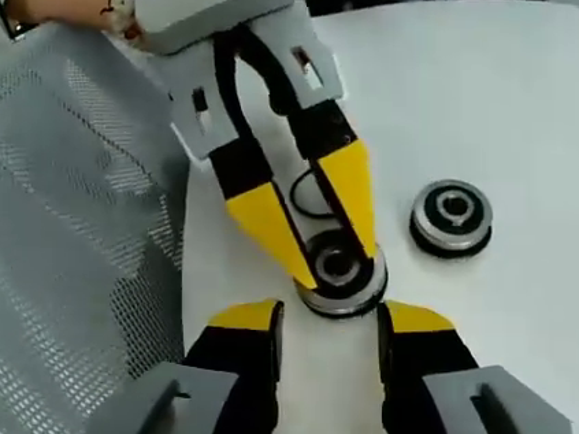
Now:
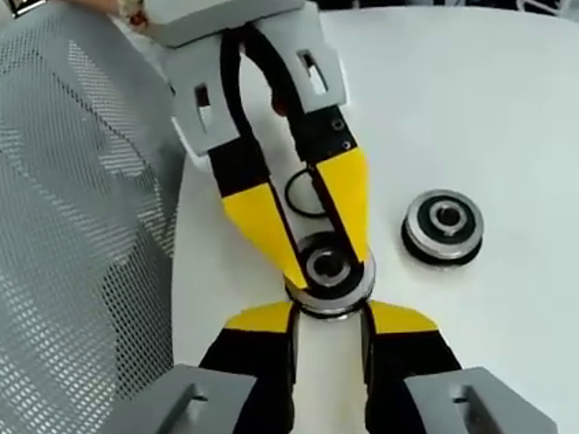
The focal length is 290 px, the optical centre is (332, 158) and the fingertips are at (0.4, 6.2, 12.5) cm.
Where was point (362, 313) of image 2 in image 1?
[377, 311]
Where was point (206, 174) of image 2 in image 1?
[209, 178]
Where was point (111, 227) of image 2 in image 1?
[118, 241]
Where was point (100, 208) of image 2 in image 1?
[107, 223]
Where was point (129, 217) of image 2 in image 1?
[136, 231]
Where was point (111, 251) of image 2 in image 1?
[119, 264]
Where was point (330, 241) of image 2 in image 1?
[338, 239]
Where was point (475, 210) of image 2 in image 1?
[482, 198]
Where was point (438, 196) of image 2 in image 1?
[444, 186]
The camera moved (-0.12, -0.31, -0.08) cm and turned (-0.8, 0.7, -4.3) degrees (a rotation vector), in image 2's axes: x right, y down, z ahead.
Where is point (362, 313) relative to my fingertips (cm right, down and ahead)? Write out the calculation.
Same point in image 1: (377, 311)
Lens distortion: too large to triangulate
Depth by eye ≈ 11.2 cm
Right of the camera ≈ 1.3 cm
Down from the camera ≈ 6.7 cm
Offset = (right, down, depth) - fingertips = (1.3, 6.7, 11.2) - (0.4, 6.2, 12.5) = (0.9, 0.5, -1.3) cm
Would closing now pinch that exact spot? yes
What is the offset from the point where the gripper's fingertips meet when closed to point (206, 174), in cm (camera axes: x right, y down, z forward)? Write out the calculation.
Same point in image 1: (209, 178)
Lens distortion: small
Without the rotation = (209, 178) rotated by (0.8, -0.7, 4.3) degrees = (204, 165)
Disparity in y = 165 - 174 = -9 px, too small to triangulate
Depth by eye ≈ 19.7 cm
Right of the camera ≈ -9.2 cm
Down from the camera ≈ 1.2 cm
Offset = (right, down, depth) - fingertips = (-9.2, 1.2, 19.7) - (0.4, 6.2, 12.5) = (-9.6, -5.0, 7.2) cm
Would closing now pinch that exact spot? no
